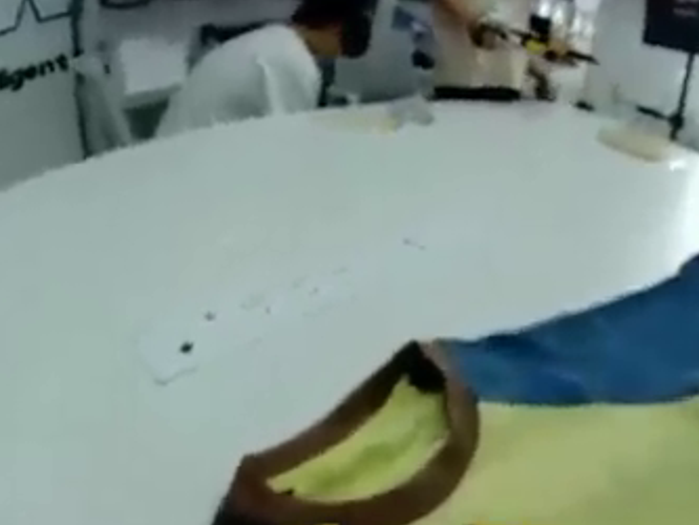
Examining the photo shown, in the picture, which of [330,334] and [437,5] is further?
[437,5]

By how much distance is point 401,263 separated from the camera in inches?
15.61

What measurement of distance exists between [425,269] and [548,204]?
0.903 feet

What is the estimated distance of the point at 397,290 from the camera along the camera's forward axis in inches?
14.16

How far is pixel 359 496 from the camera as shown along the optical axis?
18.9 cm

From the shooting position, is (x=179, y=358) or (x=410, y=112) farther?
(x=410, y=112)

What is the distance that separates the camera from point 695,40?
4.231ft

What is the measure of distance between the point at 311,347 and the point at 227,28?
2.436 m

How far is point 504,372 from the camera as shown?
0.854 ft

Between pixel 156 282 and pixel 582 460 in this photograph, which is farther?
pixel 156 282

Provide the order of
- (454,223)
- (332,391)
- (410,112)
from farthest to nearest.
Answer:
(410,112)
(454,223)
(332,391)

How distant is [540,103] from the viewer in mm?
1507

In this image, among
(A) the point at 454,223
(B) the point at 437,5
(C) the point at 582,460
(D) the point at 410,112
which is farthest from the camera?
(B) the point at 437,5

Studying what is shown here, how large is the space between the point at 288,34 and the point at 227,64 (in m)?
0.196

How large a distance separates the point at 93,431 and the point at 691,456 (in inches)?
14.60

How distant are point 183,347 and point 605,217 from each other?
21.36 inches

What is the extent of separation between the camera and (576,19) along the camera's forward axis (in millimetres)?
3390

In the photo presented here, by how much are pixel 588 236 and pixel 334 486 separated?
435mm

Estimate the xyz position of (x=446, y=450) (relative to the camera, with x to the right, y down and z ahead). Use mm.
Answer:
(47, 93, 205)

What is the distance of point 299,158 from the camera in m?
0.660

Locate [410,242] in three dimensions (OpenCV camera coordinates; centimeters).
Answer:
(5.9, -2.0, 43.4)

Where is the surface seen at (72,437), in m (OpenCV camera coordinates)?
(-0.172, 0.097, 0.219)

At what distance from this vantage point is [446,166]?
660 millimetres
